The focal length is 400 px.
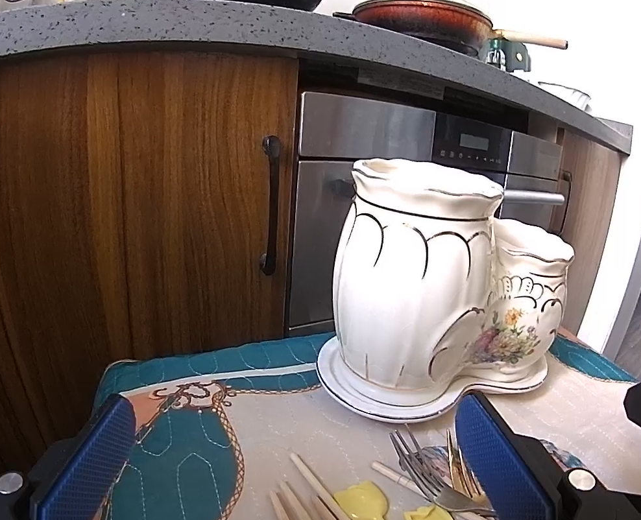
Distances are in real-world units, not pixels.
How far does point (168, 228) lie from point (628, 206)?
1176mm

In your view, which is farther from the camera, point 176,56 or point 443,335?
point 176,56

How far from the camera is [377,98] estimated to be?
0.46 metres

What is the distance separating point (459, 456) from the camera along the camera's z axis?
20.9 centimetres

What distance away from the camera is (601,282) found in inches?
39.55

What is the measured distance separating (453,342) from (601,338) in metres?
1.16

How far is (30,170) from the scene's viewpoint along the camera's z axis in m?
0.29

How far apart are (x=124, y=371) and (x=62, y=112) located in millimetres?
238

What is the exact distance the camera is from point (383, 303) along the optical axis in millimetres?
198

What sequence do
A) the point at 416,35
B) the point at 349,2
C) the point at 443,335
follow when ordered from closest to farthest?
the point at 443,335 < the point at 416,35 < the point at 349,2

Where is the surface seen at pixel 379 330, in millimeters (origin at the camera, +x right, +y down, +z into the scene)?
(31, 36, 204)

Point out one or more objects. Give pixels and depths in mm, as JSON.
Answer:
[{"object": "cream two-cup ceramic holder", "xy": [432, 290], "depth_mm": 189}]

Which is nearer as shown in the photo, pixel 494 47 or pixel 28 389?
pixel 28 389

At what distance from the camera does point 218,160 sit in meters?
0.38

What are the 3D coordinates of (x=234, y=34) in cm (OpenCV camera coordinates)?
(-7.4, -20.9, 31.9)

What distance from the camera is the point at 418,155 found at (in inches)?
19.99

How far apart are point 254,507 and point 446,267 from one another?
0.15m

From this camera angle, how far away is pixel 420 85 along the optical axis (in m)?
0.60
